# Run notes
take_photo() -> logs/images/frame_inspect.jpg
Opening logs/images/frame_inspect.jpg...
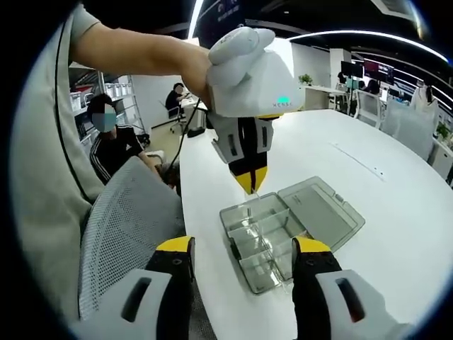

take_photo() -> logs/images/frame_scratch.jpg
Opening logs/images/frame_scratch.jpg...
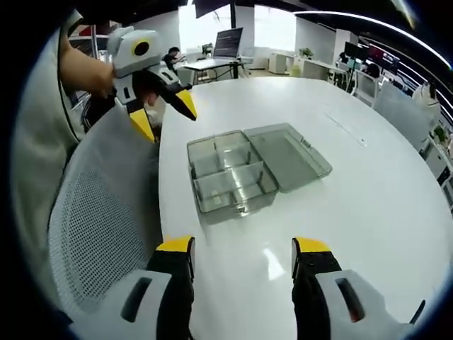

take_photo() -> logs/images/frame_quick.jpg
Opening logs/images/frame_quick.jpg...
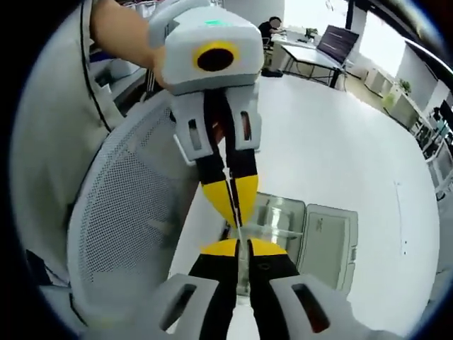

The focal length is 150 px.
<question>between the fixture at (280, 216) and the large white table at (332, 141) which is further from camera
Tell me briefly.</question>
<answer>The more distant is the large white table.</answer>
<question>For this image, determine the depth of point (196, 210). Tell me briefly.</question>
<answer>It's roughly 264 mm from the lens.</answer>
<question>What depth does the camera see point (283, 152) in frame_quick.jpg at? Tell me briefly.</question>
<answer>Around 330 mm.</answer>
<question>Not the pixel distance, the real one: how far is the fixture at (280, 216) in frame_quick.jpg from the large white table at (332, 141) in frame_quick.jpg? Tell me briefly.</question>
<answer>roughly 270 mm</answer>
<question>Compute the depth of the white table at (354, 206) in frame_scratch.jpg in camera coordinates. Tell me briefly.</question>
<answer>It's 224 mm away.</answer>
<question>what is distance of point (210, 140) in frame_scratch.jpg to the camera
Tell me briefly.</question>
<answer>Depth: 295 mm.</answer>
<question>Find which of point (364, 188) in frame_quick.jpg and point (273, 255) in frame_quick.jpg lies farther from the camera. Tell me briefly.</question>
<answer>I'd go with point (364, 188) in frame_quick.jpg.</answer>
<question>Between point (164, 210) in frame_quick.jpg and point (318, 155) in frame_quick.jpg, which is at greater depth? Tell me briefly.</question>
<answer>Point (318, 155) in frame_quick.jpg.</answer>
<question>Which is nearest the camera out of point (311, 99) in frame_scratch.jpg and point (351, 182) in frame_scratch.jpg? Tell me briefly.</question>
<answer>point (351, 182) in frame_scratch.jpg</answer>
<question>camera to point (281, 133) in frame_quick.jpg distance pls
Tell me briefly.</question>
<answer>I'd say 360 mm.</answer>
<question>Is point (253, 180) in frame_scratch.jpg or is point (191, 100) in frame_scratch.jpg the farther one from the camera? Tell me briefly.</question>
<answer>Point (253, 180) in frame_scratch.jpg is further away.</answer>
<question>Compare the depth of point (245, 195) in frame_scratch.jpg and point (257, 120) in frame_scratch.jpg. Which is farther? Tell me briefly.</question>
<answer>Point (257, 120) in frame_scratch.jpg is farther.</answer>
